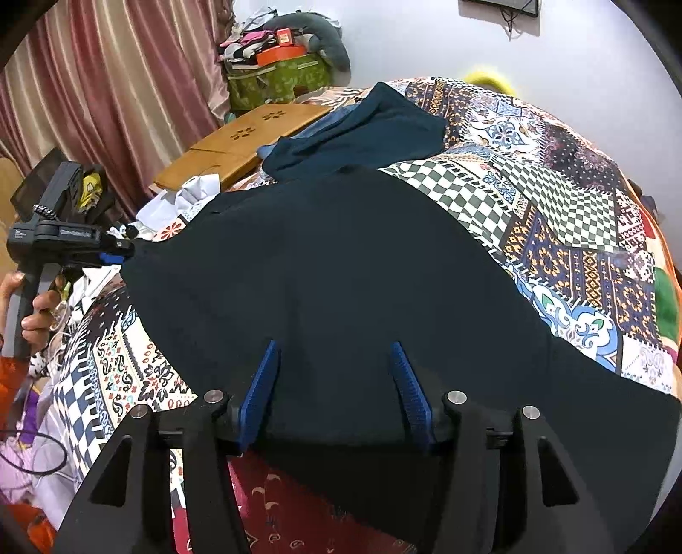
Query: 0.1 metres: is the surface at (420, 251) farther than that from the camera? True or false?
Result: true
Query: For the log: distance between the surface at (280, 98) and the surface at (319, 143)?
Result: about 1.194 metres
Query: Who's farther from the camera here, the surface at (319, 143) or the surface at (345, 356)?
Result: the surface at (319, 143)
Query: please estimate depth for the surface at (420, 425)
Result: about 0.069 metres
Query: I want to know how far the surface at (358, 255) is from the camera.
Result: about 0.176 metres
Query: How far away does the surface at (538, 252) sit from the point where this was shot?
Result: about 0.254 metres
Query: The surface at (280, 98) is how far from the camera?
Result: about 1.248 metres
